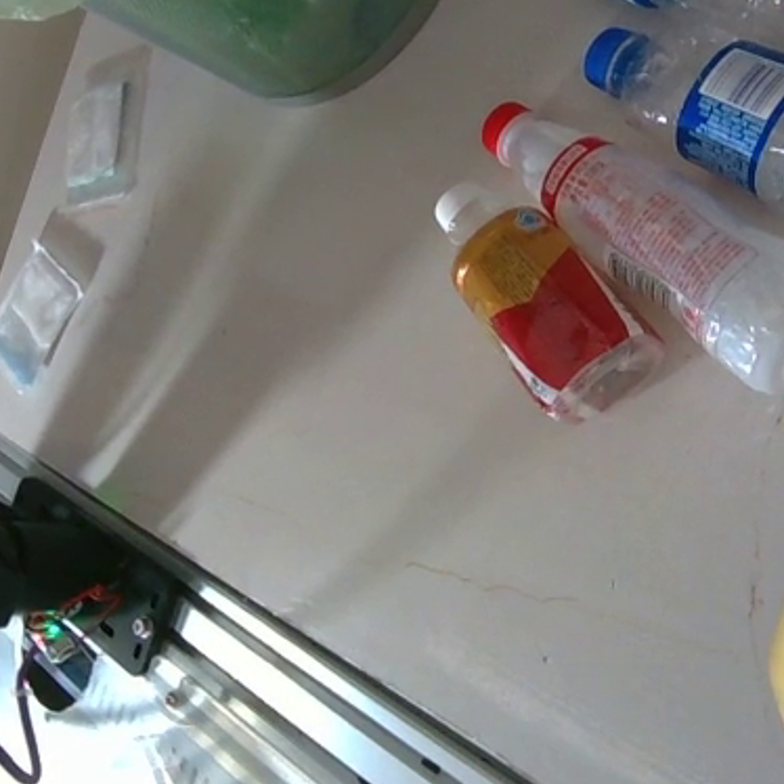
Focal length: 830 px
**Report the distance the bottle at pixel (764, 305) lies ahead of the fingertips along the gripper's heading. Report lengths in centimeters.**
Approximately 21.1cm

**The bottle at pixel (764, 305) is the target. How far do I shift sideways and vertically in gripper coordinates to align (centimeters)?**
14.8cm to the right, 5.9cm down

